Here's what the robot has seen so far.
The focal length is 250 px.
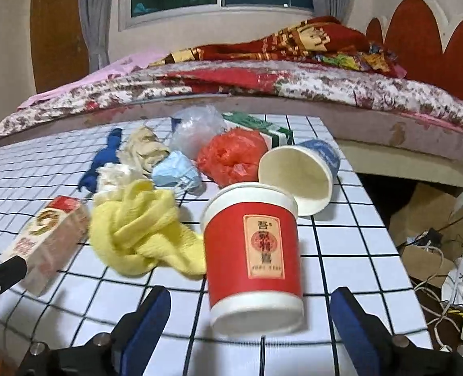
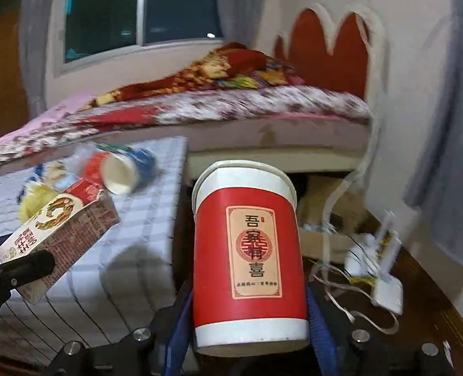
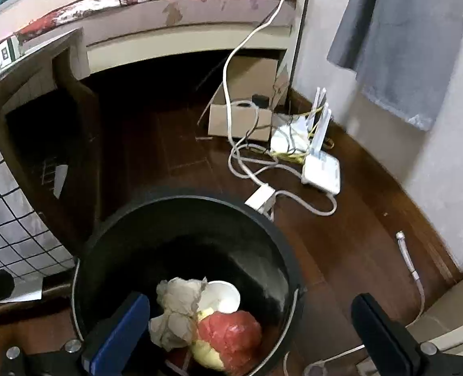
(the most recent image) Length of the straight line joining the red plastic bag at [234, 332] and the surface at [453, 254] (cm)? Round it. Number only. 57
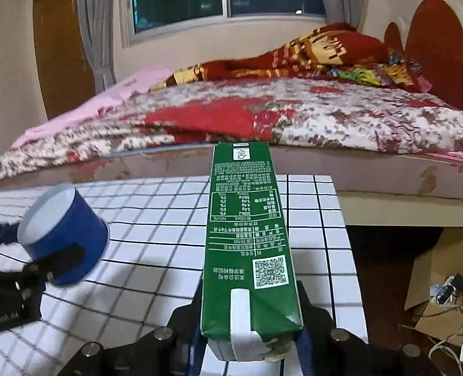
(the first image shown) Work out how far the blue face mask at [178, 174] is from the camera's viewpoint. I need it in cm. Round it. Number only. 27
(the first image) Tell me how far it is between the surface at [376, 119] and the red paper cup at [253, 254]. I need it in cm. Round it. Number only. 62
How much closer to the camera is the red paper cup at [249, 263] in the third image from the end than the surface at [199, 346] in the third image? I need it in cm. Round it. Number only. 21
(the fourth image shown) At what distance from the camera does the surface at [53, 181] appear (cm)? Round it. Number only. 59
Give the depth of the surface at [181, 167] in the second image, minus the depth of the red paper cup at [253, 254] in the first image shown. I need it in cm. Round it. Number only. 36
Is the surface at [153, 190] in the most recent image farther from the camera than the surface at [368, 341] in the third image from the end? Yes
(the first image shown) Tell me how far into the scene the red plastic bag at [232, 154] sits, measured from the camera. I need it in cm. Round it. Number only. 25
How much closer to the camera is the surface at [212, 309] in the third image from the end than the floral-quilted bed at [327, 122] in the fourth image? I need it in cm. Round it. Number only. 36
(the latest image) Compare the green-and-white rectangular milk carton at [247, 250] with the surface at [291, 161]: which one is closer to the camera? green-and-white rectangular milk carton at [247, 250]
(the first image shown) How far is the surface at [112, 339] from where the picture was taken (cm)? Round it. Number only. 6
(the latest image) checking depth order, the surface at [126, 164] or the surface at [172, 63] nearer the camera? surface at [126, 164]
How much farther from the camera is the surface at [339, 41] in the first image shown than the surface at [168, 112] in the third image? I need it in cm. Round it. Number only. 15
